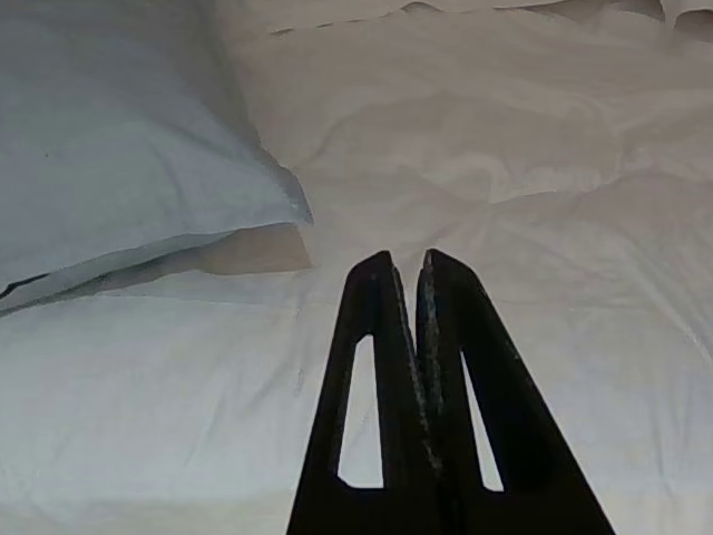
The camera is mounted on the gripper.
The camera sees the spot at pixel (231, 219) at a depth of four hundred ninety-two millimetres.
The spot at pixel (175, 138) appears at a camera distance of four hundred ninety-four millimetres.
From where the picture was taken, the spot at pixel (702, 373) is about four hundred ninety-eight millimetres away.
